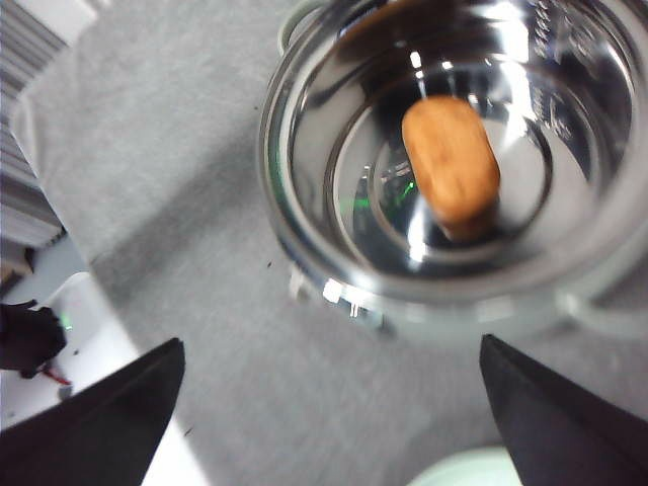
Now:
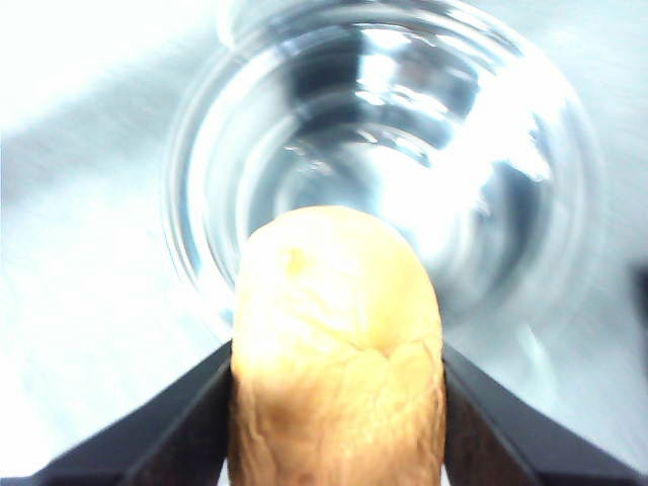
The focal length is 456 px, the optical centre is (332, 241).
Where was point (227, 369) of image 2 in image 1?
on the gripper
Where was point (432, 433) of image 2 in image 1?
moved
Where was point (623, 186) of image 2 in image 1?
out of view
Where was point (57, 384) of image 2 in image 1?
[219, 423]
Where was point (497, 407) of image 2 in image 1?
on the gripper
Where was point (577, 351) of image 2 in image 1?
out of view
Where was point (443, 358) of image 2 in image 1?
moved
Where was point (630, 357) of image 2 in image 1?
out of view
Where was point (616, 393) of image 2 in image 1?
out of view
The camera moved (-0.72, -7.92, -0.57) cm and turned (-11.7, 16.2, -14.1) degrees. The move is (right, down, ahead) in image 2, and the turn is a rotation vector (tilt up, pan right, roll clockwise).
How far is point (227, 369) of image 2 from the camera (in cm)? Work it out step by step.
In image 1: it moves with the camera, so can't triangulate
Estimated depth ≈ 10.5 cm
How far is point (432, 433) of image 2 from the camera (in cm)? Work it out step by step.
In image 1: it moved, so can't triangulate
Estimated depth ≈ 10.0 cm
